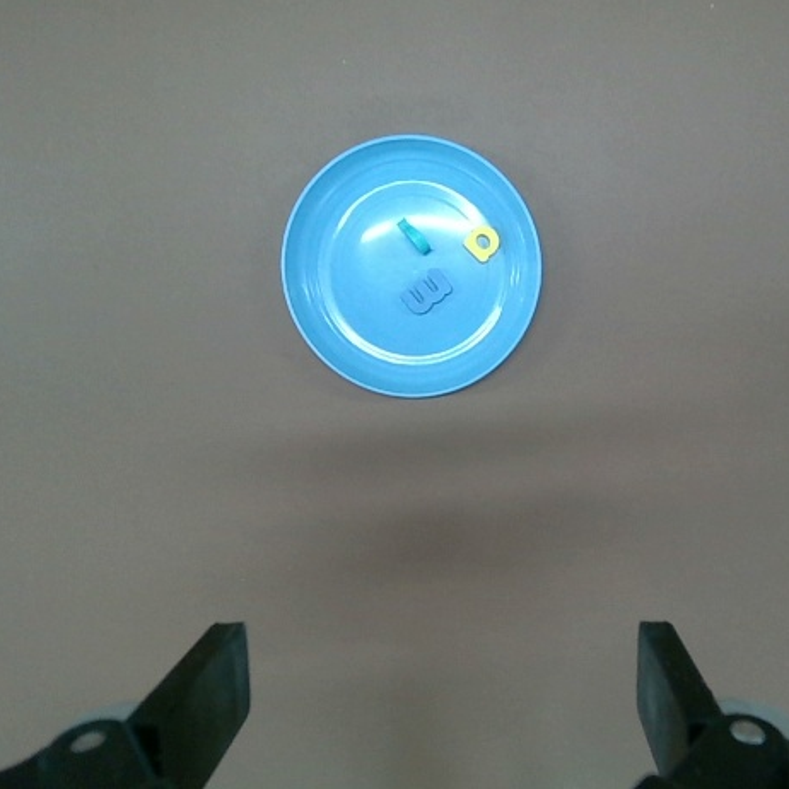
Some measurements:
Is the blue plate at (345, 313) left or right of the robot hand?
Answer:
left
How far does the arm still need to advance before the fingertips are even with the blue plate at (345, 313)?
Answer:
0.366 meters
